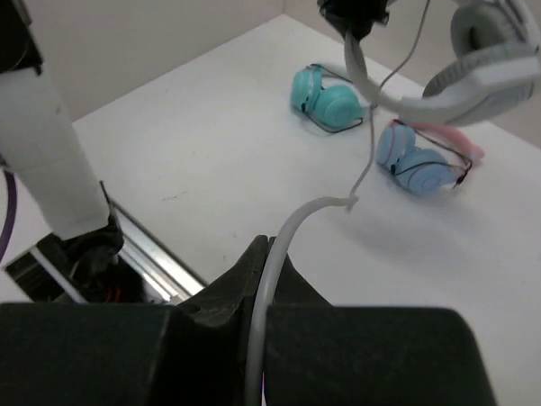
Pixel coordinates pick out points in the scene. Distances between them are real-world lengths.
### what is distance between point x=176, y=33 and point x=193, y=246
The direct distance between point x=176, y=33 and point x=193, y=246 works out to 18.6 in.

### Of point x=509, y=385 and point x=528, y=279, which one is farther from the camera?
Between point x=528, y=279 and point x=509, y=385, the greater distance from the camera belongs to point x=528, y=279.

### Give me the direct distance from point x=417, y=59 to point x=528, y=279.
A string stretched from point x=417, y=59 to point x=528, y=279 would measure 21.1 in.

### Check whether the distance from the camera to point x=417, y=59 exceeds 70 in.
Nope

### Which is more close to camera, point x=176, y=33 or point x=193, y=246?
Comparing point x=176, y=33 with point x=193, y=246, the nearer to the camera is point x=193, y=246.

### Can you see whether point x=19, y=169 or point x=461, y=161 is farther from the camera?
Between point x=461, y=161 and point x=19, y=169, the one that lies farther from the camera is point x=461, y=161.

### How far is point x=509, y=385 located from point x=461, y=161?
Between point x=509, y=385 and point x=461, y=161, the distance is 15.6 in.

